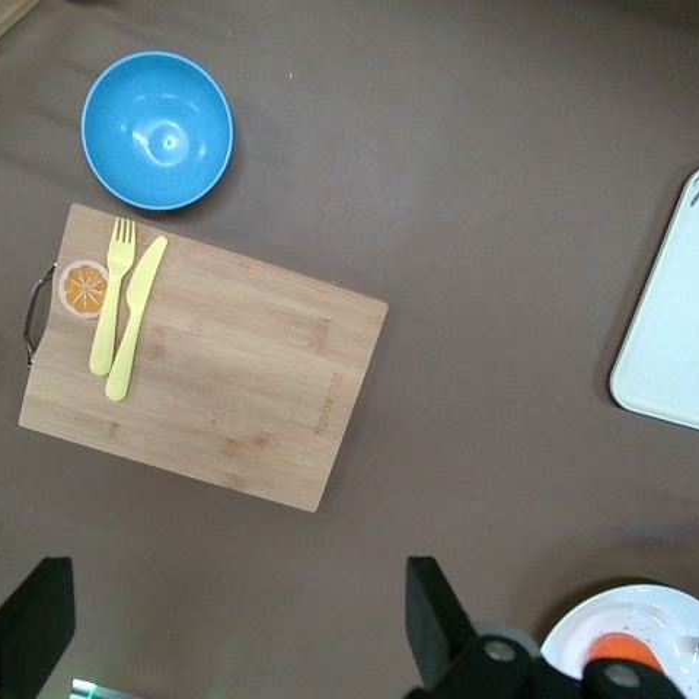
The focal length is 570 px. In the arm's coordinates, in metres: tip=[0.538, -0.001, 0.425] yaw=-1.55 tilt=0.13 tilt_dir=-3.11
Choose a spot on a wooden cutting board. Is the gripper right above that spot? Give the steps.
Wooden cutting board: pixel (254, 353)
Spot straight below the gripper: (265, 329)
Offset right in the image ~ -0.012 m
Offset up in the image ~ -0.024 m
Image right, in the arm's axes = (cos(yaw), sin(yaw)) = (cos(-1.55), sin(-1.55)) = (0.021, -1.000)
Image up, in the arm's axes = (-sin(yaw), cos(yaw)) = (1.000, 0.021)
Move = offset right * image right + offset up * image up = -0.012 * (0.021, -1.000) + (-0.024) * (1.000, 0.021) = (-0.024, 0.011) m
New position = tip + move = (0.538, -0.001) + (-0.024, 0.011) = (0.514, 0.010) m
Length of the move = sqrt((-0.024)**2 + 0.011**2) = 0.026 m
Lined up (within 0.02 m)? 0.026 >= 0.02, so no
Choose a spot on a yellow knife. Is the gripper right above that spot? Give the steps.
Yellow knife: pixel (137, 290)
Spot straight below the gripper: (265, 329)
Offset right in the image ~ -0.126 m
Offset up in the image ~ 0.043 m
Image right, in the arm's axes = (cos(yaw), sin(yaw)) = (cos(-1.55), sin(-1.55)) = (0.021, -1.000)
Image up, in the arm's axes = (-sin(yaw), cos(yaw)) = (1.000, 0.021)
Move = offset right * image right + offset up * image up = -0.126 * (0.021, -1.000) + 0.043 * (1.000, 0.021) = (0.040, 0.127) m
New position = tip + move = (0.538, -0.001) + (0.040, 0.127) = (0.578, 0.126) m
Length of the move = sqrt(0.040**2 + 0.127**2) = 0.133 m
Lined up (within 0.02 m)? 0.133 >= 0.02, so no
